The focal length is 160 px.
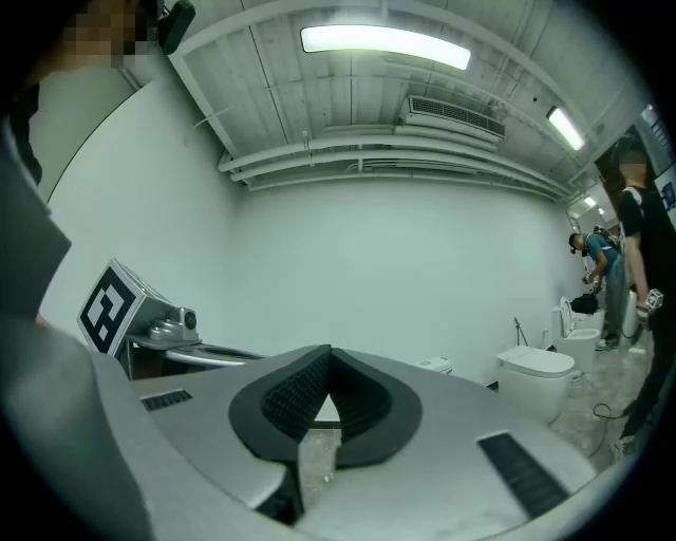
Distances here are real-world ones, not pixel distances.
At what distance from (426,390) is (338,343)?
1.252 m

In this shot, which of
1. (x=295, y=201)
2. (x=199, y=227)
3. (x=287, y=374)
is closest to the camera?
(x=287, y=374)

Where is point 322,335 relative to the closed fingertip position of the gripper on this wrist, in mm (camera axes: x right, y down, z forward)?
(-111, 466, 1102)

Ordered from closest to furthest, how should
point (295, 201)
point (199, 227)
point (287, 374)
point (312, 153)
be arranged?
point (287, 374) < point (199, 227) < point (312, 153) < point (295, 201)

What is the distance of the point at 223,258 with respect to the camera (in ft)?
4.343

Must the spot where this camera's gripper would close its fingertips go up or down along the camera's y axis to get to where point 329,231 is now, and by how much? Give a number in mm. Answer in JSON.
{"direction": "up", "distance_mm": 396}

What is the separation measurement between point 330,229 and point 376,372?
140.6 cm

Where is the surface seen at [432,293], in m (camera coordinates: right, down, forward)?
(0.804, 0.196, 1.227)

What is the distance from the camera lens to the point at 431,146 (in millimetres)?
1109

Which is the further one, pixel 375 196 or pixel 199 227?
pixel 375 196

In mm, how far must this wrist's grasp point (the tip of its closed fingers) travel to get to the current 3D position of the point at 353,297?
1177

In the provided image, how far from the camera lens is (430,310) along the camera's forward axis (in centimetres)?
119.6

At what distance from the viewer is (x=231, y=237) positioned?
145.4 cm

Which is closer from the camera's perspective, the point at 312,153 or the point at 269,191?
the point at 312,153

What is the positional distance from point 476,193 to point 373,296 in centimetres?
178.7

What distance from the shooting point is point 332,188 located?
151.9 centimetres

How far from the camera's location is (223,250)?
1329 mm

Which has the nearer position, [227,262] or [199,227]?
[199,227]

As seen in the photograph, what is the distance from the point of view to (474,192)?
1440mm

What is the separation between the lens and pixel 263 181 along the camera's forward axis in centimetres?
150.4

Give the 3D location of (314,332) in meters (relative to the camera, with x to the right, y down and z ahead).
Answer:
(-0.186, 0.498, 1.219)

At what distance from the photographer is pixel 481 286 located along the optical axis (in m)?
1.200

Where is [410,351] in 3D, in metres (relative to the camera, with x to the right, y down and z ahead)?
(0.581, 0.650, 1.129)

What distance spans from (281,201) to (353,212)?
750 mm

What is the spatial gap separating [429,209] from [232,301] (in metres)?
2.089

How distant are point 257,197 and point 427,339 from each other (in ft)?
7.091

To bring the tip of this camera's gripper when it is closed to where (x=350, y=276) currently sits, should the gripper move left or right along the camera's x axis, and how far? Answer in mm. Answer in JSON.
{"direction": "right", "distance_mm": 110}
